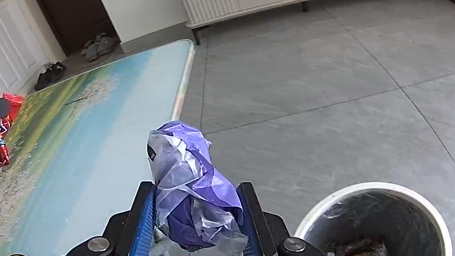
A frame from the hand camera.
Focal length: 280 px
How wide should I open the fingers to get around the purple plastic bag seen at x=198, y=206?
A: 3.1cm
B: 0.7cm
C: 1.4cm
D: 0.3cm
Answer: A: 3.1cm
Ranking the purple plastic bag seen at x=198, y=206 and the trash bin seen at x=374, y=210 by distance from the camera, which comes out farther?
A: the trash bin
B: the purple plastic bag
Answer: A: the trash bin
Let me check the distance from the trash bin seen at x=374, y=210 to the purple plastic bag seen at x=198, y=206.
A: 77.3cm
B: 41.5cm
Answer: B: 41.5cm
